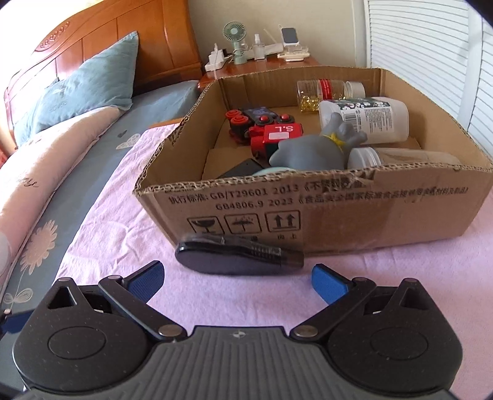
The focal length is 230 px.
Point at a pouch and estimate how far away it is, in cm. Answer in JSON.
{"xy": [237, 257], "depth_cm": 14.1}
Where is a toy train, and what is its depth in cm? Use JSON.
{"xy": [271, 132], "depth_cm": 20.0}
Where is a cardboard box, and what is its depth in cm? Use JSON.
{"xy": [323, 209], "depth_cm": 12.1}
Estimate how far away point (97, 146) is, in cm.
61.6
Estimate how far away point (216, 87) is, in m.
0.28
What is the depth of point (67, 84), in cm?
73.3
